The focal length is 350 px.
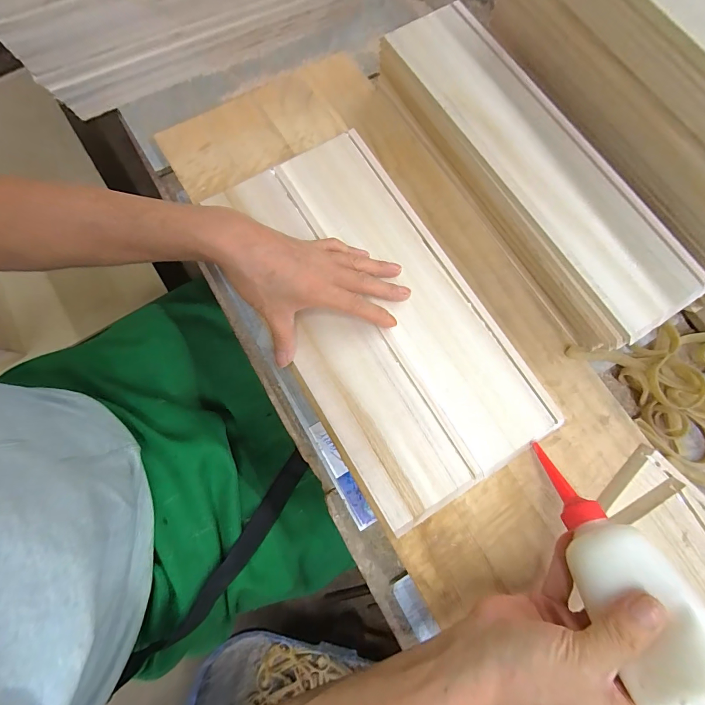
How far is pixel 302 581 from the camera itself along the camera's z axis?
387 millimetres

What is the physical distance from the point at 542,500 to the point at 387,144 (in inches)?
15.88

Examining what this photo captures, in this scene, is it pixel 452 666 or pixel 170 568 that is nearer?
pixel 452 666

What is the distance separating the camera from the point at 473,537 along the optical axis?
308mm

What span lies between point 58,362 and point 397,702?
429mm

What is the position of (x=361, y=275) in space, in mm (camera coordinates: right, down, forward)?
(8, -72, 325)

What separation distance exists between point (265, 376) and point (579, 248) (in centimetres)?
31.1

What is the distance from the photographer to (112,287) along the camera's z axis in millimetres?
636

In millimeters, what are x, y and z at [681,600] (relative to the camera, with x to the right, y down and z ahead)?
(195, 147, 208)

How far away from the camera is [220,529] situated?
348mm

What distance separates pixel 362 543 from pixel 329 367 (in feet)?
0.538

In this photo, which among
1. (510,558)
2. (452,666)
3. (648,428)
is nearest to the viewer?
(452,666)

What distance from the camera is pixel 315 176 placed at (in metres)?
0.385

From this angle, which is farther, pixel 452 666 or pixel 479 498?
pixel 479 498

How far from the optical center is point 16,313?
613mm

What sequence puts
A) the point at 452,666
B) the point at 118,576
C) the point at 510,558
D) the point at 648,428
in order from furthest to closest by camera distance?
the point at 648,428
the point at 510,558
the point at 118,576
the point at 452,666

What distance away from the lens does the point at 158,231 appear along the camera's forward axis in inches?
10.47

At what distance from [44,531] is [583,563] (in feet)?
1.104

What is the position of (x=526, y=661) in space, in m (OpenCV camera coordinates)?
(0.105, 0.186, 0.212)

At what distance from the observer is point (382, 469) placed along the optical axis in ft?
1.019

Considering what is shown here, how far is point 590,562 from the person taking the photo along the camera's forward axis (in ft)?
0.793

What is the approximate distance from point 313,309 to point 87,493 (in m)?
0.221

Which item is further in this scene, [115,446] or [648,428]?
[648,428]
